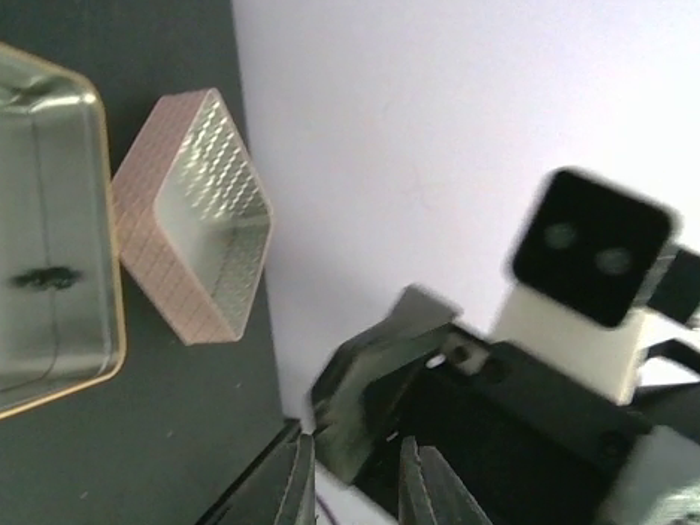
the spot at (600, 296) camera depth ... 7 inches.
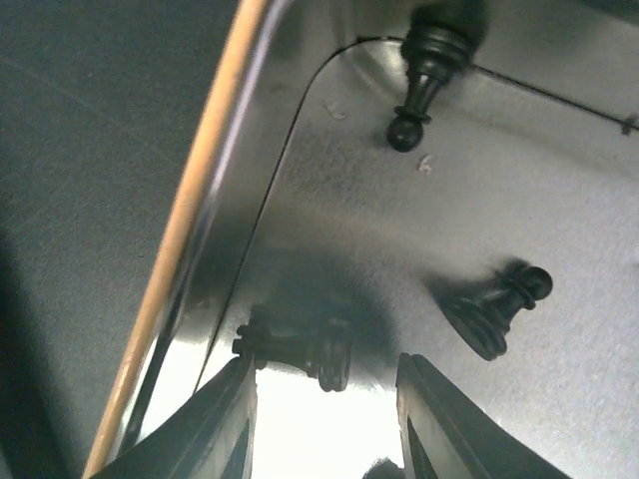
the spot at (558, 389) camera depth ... 4 inches.
